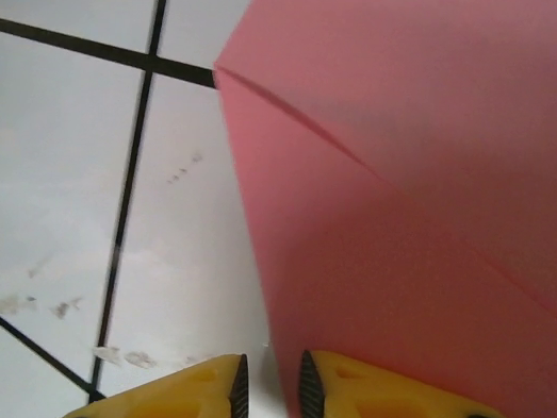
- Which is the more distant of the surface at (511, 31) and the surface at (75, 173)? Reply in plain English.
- Between the surface at (511, 31) and the surface at (75, 173), the greater distance from the camera belongs to the surface at (75, 173).
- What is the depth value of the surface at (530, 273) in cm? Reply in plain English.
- The surface at (530, 273) lies at roughly 7.2 cm from the camera.
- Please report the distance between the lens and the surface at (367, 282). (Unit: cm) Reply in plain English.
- Relative to the camera, the surface at (367, 282) sits at a depth of 8.6 cm.
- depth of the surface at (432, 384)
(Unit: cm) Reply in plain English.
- The distance from the camera to the surface at (432, 384) comes out to 8.2 cm.
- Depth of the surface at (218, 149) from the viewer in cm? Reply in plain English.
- Measured from the camera, the surface at (218, 149) is 9.8 cm away.
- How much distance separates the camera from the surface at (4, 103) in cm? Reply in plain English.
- The surface at (4, 103) appears at a camera distance of 13.4 cm.
